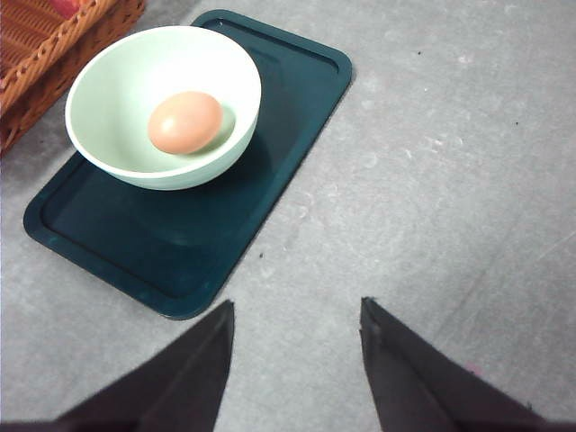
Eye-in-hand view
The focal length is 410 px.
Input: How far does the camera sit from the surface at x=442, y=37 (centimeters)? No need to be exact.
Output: 38 cm
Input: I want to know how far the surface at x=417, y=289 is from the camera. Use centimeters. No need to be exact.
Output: 28 cm
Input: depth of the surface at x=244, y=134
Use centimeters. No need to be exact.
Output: 27 cm
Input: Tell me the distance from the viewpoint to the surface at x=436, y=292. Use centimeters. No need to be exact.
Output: 28 cm
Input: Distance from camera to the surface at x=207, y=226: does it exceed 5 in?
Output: yes
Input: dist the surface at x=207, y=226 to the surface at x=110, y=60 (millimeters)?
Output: 140 mm
